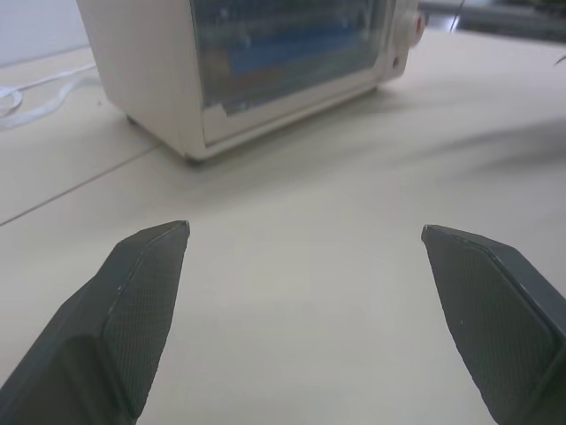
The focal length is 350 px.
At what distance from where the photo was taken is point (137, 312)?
2.63 inches

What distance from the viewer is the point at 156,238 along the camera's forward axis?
79 millimetres

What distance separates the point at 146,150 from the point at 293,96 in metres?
0.143

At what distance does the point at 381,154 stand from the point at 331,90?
0.280ft

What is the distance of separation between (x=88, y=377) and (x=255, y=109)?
0.255 meters

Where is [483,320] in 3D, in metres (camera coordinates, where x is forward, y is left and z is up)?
(0.073, -0.042, -0.023)

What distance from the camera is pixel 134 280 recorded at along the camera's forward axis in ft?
0.218

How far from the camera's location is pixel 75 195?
10.76 inches

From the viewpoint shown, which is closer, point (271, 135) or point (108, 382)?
point (108, 382)

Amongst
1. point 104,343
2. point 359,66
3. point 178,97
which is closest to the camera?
point 104,343

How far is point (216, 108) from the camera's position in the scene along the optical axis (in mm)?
259

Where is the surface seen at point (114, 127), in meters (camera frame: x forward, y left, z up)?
(0.363, 0.176, 0.091)

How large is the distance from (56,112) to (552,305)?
475 mm

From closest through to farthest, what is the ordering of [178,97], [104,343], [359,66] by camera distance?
[104,343]
[178,97]
[359,66]

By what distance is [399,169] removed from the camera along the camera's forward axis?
0.289 meters

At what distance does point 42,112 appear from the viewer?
1.307 feet

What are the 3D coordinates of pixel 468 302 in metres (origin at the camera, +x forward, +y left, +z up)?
(0.078, -0.042, -0.020)

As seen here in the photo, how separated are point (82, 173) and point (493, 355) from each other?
32.0cm

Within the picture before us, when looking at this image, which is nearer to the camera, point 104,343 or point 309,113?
point 104,343

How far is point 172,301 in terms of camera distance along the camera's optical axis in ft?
0.288

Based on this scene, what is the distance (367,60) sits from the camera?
35.1 cm

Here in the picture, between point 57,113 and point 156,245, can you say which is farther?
point 57,113
